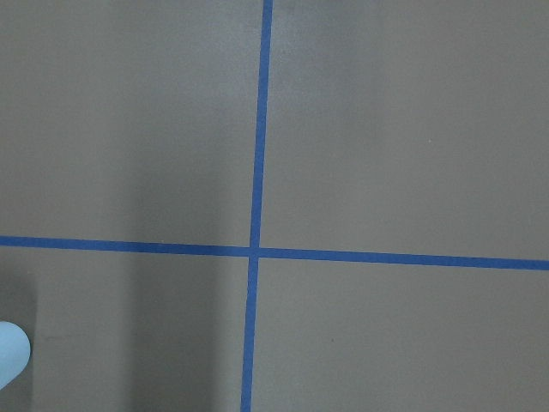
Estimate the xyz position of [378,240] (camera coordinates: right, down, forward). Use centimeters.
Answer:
(10.7, 3.7, 40.7)

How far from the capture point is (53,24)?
0.416m

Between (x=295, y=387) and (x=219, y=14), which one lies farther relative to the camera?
(x=219, y=14)

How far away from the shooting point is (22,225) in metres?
0.401

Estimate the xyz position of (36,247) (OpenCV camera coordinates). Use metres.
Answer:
(-0.241, 0.044, 0.400)

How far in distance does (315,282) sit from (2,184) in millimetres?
335

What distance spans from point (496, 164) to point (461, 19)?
6.32 inches

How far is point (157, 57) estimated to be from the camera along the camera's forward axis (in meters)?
0.416

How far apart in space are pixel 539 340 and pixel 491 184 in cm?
16.6

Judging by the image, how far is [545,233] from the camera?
41.1cm

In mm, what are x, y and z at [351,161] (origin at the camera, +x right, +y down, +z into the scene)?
(80, -44, 412)

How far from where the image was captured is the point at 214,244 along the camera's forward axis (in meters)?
0.403

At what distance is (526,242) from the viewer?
0.410m

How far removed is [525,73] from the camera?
0.422m

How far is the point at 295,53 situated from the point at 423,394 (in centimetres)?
37.3

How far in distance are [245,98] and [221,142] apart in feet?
0.175

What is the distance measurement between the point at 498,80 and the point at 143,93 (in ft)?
1.233

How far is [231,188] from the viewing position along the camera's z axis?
408mm

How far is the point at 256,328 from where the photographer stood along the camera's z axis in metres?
0.398
